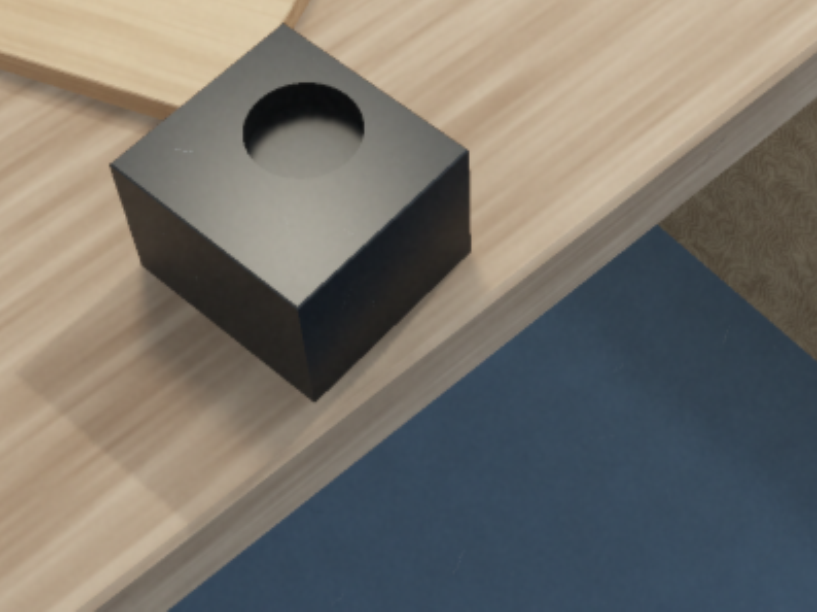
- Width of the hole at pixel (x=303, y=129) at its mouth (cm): 2.9 centimeters
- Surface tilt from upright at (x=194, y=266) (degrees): 0 degrees
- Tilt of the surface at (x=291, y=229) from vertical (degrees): 90 degrees
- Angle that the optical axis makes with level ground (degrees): 58 degrees
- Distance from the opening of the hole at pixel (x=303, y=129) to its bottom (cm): 0.9 centimeters
